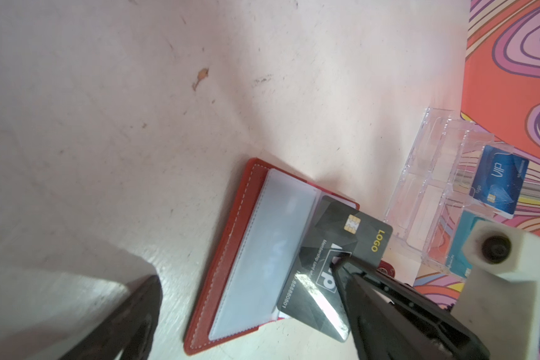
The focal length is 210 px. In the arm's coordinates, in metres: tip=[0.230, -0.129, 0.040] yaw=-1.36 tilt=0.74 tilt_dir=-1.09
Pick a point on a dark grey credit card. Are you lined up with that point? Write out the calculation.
Dark grey credit card: pixel (350, 232)
Spot straight below the gripper: (224, 260)
Offset right in the image ≈ 0.090 m
Offset up in the image ≈ -0.008 m (measured parallel to the ground, though from here the point appears above the landing spot)
Image right, in the arm's axes = (cos(yaw), sin(yaw)) = (cos(-1.36), sin(-1.36)) = (0.209, -0.978)
Image up, in the arm's axes = (-sin(yaw), cos(yaw)) = (0.978, 0.209)
Move = offset right × image right + offset up × image up = 0.090 × (0.209, -0.978) + (-0.008) × (0.978, 0.209) = (0.011, -0.090) m
Target = tip + move = (0.230, -0.129) + (0.011, -0.090) = (0.241, -0.219) m
Distance to move = √(0.011² + (-0.090)²) = 0.091 m
Lined up (within 0.02 m)? 0.091 ≥ 0.02, so no
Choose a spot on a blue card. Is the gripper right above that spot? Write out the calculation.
Blue card: pixel (500, 179)
Spot straight below the gripper: (224, 260)
Offset right in the image ≈ 0.412 m
Offset up in the image ≈ -0.027 m (measured parallel to the ground, though from here the point appears above the landing spot)
Image right, in the arm's axes = (cos(yaw), sin(yaw)) = (cos(-1.36), sin(-1.36)) = (0.209, -0.978)
Image up, in the arm's axes = (-sin(yaw), cos(yaw)) = (0.978, 0.209)
Move = offset right × image right + offset up × image up = 0.412 × (0.209, -0.978) + (-0.027) × (0.978, 0.209) = (0.060, -0.409) m
Target = tip + move = (0.230, -0.129) + (0.060, -0.409) = (0.290, -0.538) m
Distance to move = √(0.060² + (-0.409)²) = 0.413 m
Lined up (within 0.02 m)? 0.413 ≥ 0.02, so no
